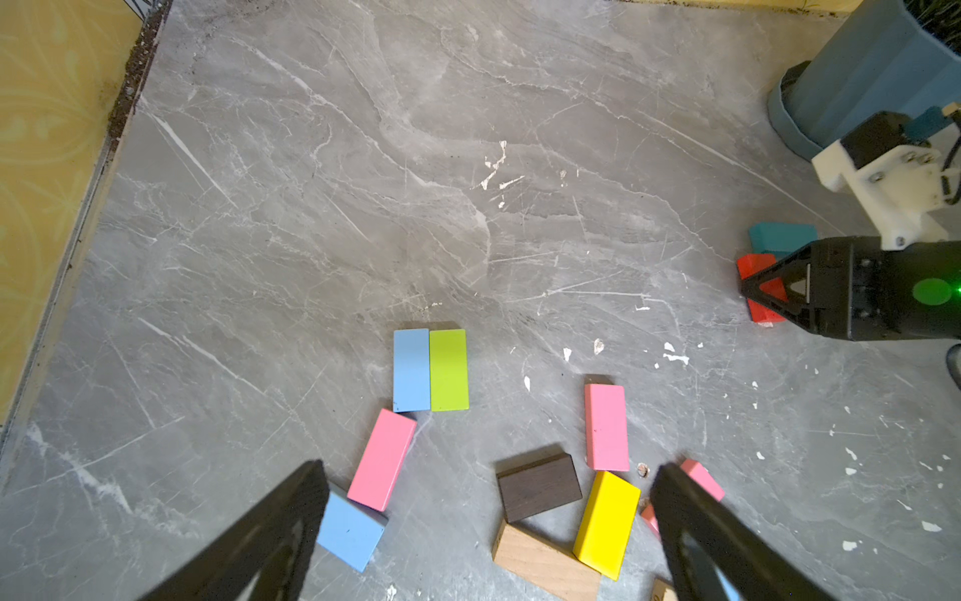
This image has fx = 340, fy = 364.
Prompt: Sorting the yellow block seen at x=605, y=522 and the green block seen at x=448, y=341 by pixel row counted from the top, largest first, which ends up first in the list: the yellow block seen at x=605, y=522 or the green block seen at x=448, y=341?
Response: The yellow block

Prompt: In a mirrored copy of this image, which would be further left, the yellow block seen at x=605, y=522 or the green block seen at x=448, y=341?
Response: The yellow block

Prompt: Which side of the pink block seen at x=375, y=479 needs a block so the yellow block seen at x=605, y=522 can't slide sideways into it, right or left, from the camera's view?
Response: Right

